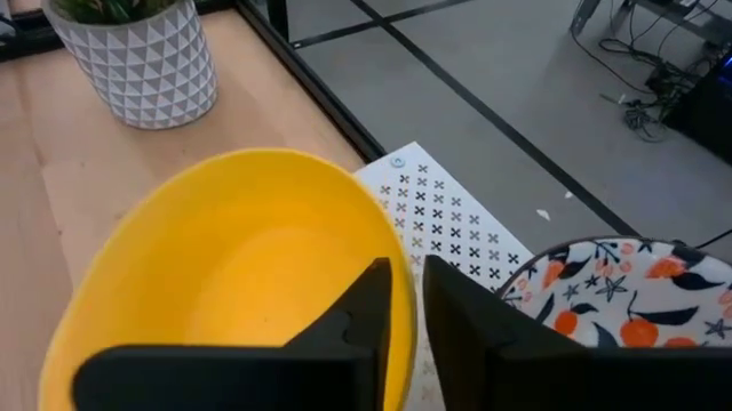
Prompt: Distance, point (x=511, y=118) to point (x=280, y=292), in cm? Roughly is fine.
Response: distance from point (x=511, y=118) to point (x=280, y=292) is roughly 184 cm

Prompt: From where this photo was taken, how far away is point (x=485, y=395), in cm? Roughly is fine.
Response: Seen from the camera, point (x=485, y=395) lies at a depth of 6 cm.

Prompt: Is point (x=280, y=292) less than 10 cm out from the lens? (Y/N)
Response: N

